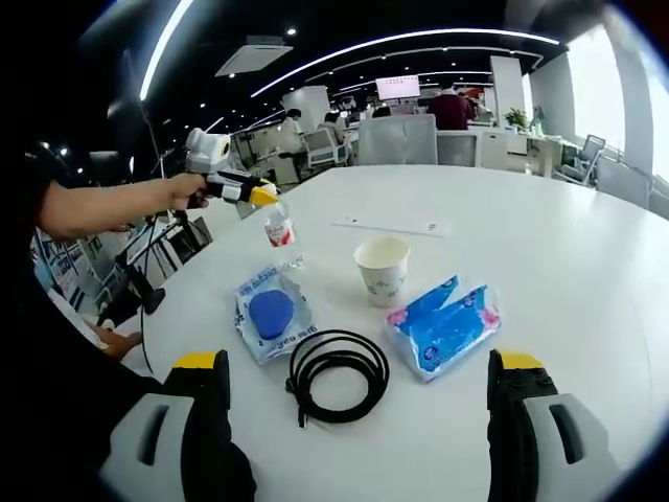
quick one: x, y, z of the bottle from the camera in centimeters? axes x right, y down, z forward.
[-13.4, -4.7, 38.8]
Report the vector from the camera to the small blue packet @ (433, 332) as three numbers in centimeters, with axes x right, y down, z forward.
[9.4, 9.1, 23.8]
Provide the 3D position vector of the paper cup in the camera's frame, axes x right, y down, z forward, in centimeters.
[4.1, 0.5, 31.2]
